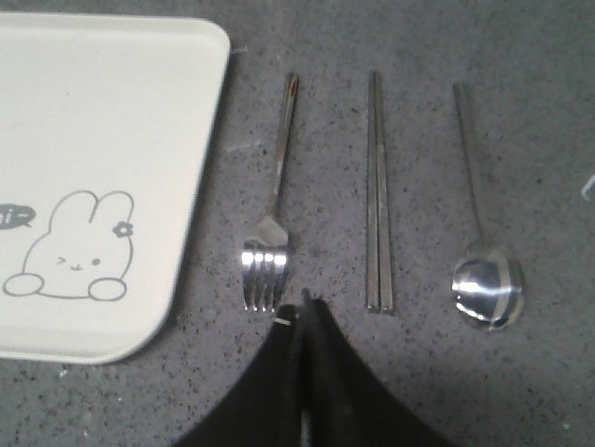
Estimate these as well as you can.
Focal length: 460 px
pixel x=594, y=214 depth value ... 27.7cm
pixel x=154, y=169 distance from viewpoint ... 29.8cm
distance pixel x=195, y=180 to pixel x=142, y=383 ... 11.7cm
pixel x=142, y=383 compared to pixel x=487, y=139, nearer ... pixel x=142, y=383
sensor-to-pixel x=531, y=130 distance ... 31.0cm
